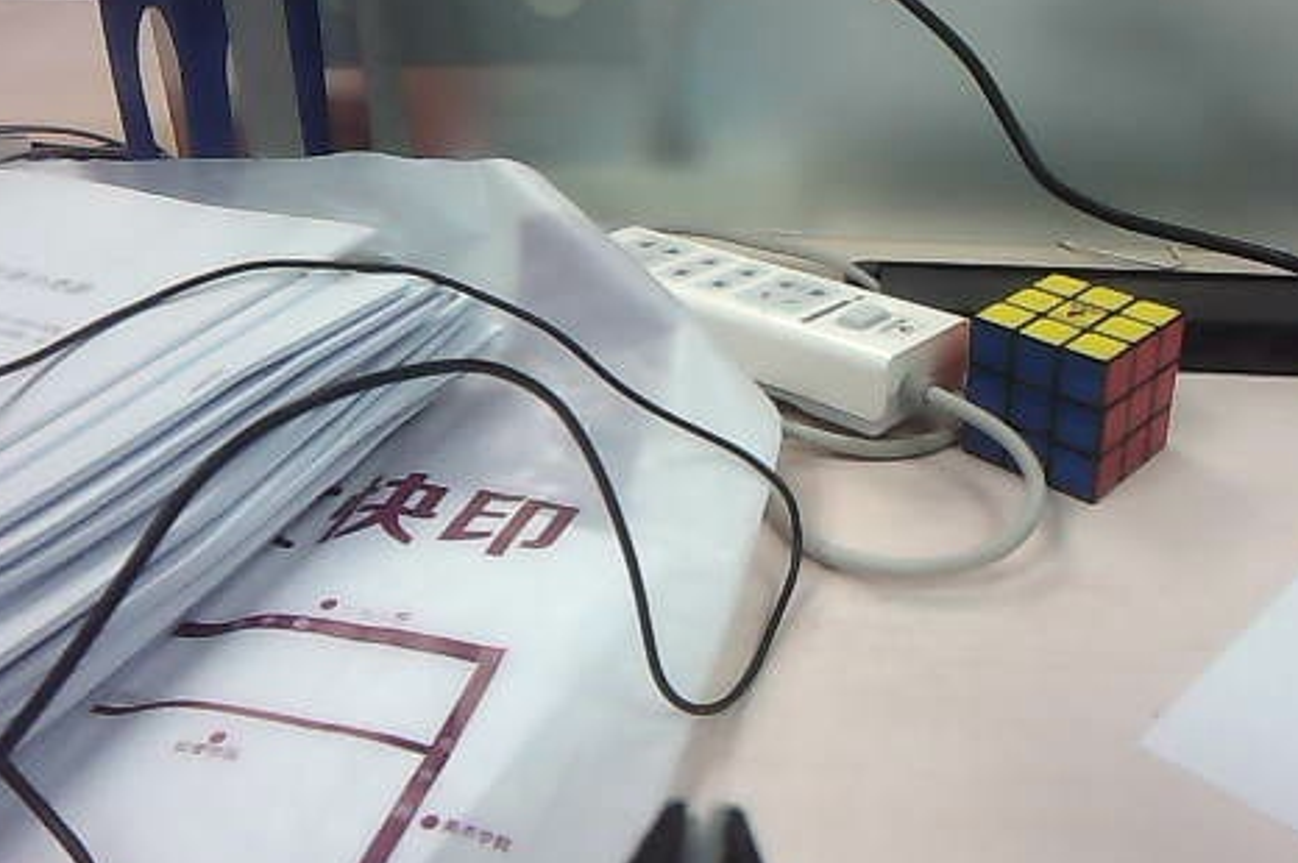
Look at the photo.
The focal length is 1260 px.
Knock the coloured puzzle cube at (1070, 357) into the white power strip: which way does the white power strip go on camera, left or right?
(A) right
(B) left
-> B
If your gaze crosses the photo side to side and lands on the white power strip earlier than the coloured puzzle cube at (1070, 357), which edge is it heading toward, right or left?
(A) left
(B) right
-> B
